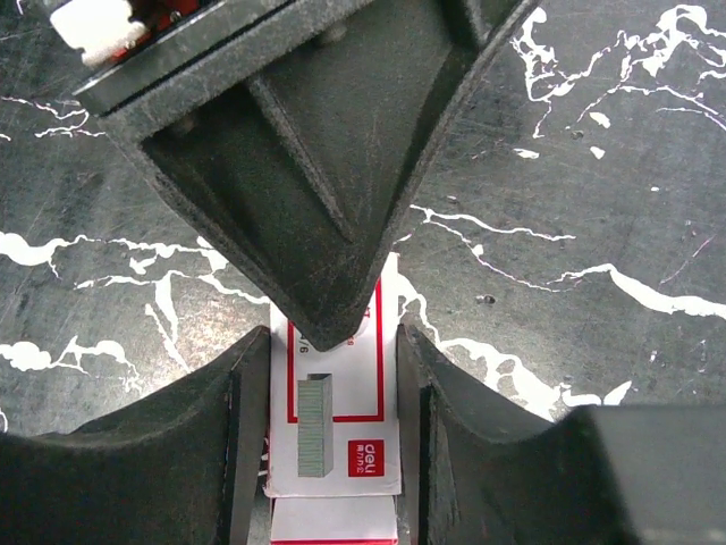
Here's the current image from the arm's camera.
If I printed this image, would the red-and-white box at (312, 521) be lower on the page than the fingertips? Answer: Yes.
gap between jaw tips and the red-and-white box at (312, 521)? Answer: 54 mm.
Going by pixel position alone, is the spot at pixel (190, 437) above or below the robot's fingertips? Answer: Below.
